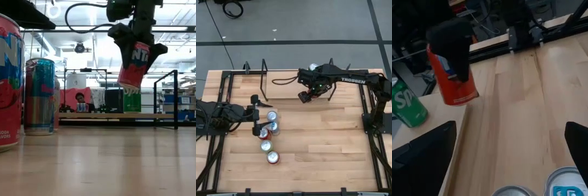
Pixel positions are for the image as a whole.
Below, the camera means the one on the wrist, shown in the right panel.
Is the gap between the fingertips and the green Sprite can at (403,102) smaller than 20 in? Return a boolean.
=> True
